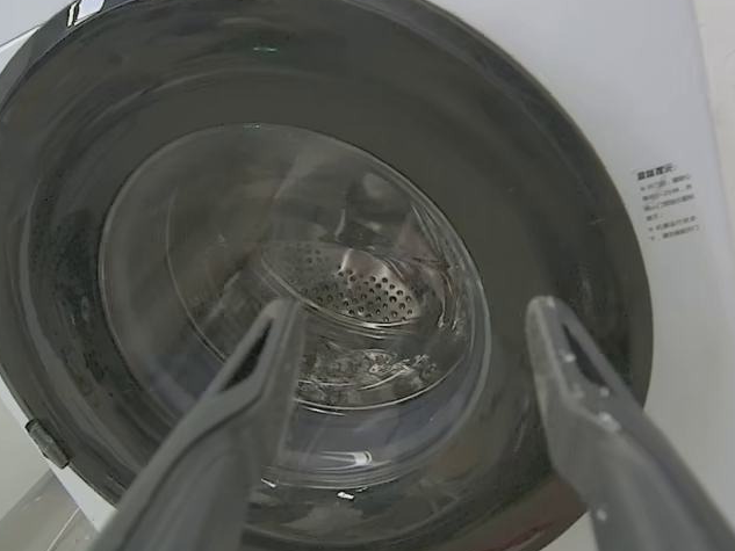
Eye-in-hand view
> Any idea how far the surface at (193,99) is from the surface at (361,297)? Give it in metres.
0.193 m.
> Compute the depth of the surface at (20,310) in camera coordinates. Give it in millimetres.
475 mm.
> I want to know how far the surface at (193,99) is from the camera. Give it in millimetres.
369 mm.
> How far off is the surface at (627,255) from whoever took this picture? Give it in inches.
12.5 in.
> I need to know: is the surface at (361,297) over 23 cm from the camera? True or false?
True.
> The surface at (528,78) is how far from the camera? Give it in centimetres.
28.7 cm.
